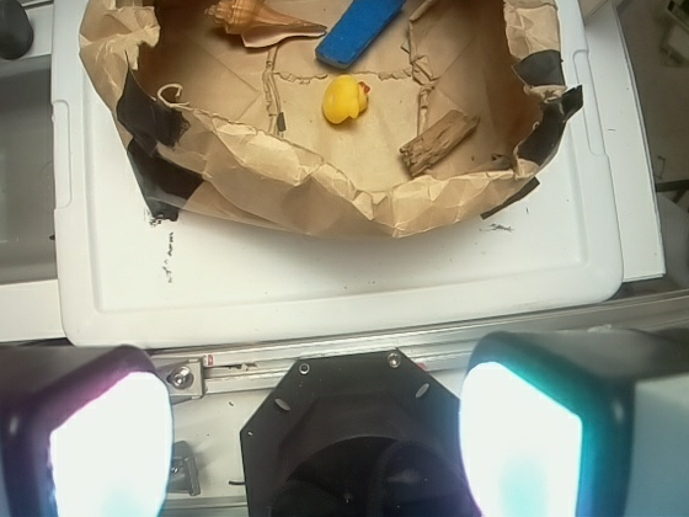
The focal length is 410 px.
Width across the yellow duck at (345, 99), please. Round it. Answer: 3 centimeters.
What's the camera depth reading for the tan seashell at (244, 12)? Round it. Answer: 27 centimeters.
